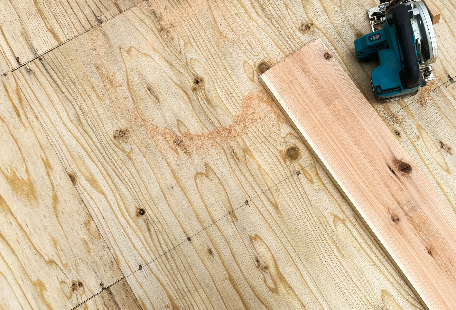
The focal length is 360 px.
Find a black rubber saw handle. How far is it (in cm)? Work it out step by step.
Pixel: (406, 46)
Opposite edges: (399, 4), (412, 87)
Size in the image = sqrt((412 - 399)**2 + (87 - 4)**2) = 84 px
Real size ~ 22.0 cm
Distance from the camera = focal length * real size / size in the image = 360 * 22.0 / 84 = 94.3 cm
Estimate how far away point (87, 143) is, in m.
1.136
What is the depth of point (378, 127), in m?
1.065
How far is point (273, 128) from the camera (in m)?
1.129
